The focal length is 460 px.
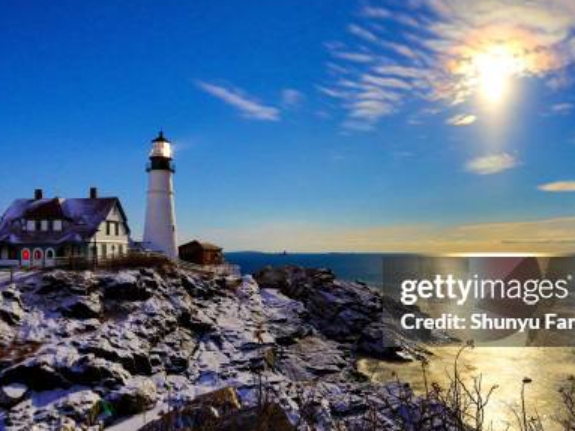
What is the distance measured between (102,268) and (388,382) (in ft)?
63.6

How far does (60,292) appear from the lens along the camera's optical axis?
23633mm

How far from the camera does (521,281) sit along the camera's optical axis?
45782 mm

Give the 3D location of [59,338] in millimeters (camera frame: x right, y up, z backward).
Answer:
(-9759, -5286, -19794)

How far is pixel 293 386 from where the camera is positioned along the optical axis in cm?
1766

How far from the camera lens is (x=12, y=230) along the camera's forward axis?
1434 inches

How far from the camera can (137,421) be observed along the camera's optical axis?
15.3 metres

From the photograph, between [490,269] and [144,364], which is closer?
[144,364]

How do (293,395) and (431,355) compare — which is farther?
(431,355)

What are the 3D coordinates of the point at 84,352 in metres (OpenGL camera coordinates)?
(-8.14, -5.51, -18.56)

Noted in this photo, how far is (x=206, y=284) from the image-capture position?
1240 inches

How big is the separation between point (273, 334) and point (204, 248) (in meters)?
21.3

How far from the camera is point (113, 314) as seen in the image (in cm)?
2369

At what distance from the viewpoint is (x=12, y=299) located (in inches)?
851

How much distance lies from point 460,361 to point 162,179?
28290mm

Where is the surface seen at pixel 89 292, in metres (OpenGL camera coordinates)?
(-10.38, -4.03, -24.21)

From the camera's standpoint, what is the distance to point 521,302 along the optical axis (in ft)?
201

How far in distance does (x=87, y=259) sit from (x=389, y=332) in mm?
22215

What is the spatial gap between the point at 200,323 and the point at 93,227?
643 inches

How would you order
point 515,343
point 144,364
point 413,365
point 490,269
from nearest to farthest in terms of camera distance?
point 144,364
point 413,365
point 515,343
point 490,269

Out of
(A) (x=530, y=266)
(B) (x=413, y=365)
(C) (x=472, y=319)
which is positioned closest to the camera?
(B) (x=413, y=365)

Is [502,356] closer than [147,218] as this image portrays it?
Yes

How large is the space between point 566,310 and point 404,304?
85.9ft
